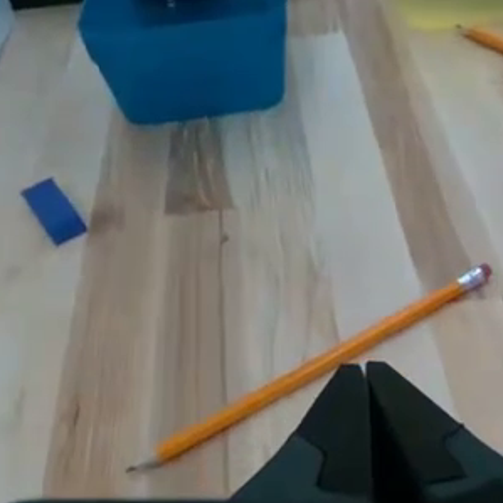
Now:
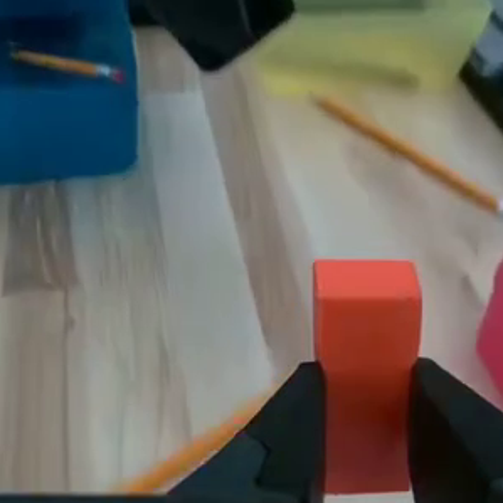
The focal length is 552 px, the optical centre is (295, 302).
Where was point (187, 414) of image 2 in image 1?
[334, 320]
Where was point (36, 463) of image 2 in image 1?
[196, 355]
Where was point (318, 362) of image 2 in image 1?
on the gripper
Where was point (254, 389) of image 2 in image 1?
[401, 300]
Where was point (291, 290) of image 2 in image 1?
[438, 210]
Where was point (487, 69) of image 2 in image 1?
out of view
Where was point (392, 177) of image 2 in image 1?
out of view
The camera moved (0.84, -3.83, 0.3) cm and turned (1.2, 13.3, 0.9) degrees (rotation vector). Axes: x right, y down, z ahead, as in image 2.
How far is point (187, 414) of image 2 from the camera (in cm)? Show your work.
In image 1: (334, 320)
Lens distortion: small
With the camera's turn undone = (334, 320) rotated by (-1.2, -13.3, -0.9) degrees = (205, 332)
Disparity in y = 332 - 414 = -82 px
Pixels from centre = 332 - 302 = 30 px
Depth = (focal length * move down - pixels from centre * move ahead) / disparity = (552 * (-3.83) - 30 * 0.3) / (-82) = (-2114.16 - 9) / (-82) = -2123.16 / (-82) = 25.9 cm
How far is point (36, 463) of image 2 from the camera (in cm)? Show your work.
In image 1: (196, 355)
Lens distortion: small
With the camera's turn undone = (196, 355) rotated by (-1.2, -13.3, -0.9) degrees = (56, 374)
Disparity in y = 374 - 463 = -89 px
Pixels from centre = 374 - 302 = 72 px
Depth = (focal length * move down - pixels from centre * move ahead) / disparity = (552 * (-3.83) - 72 * 0.3) / (-89) = (-2114.16 - 21.6) / (-89) = -2135.76 / (-89) = 24.0 cm
